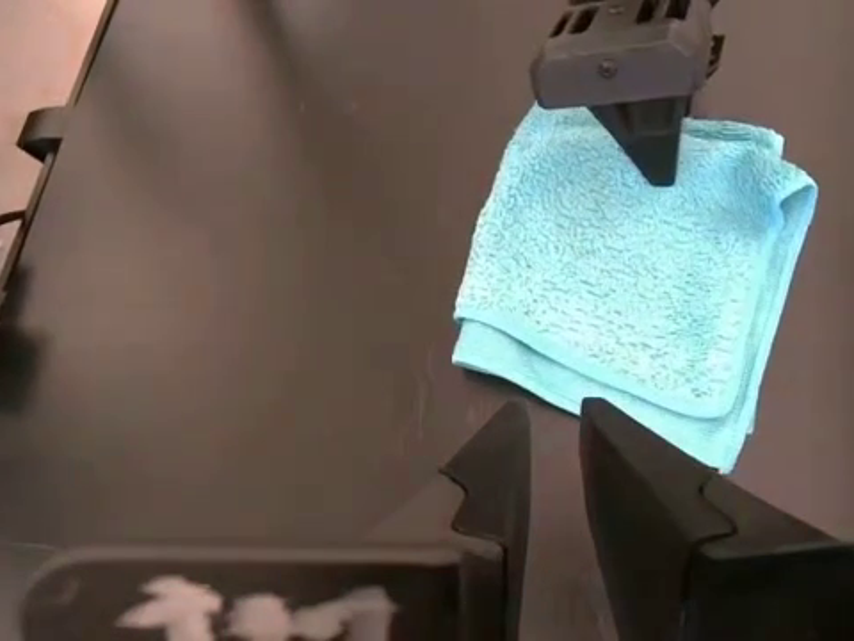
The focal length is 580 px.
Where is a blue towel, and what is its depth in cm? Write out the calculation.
Position in the image: (627, 278)
Edges: (477, 223), (780, 310)
Span in pixels = √((780 − 477)² + (310 − 223)²) = 315 px
True span ≈ 15.5 cm
Distance from the camera = focal length × true span ÷ span in pixels = 580 × 15.5 ÷ 315 = 28.5 cm
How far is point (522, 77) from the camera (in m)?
0.350
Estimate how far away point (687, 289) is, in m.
0.280
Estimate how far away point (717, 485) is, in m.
0.070
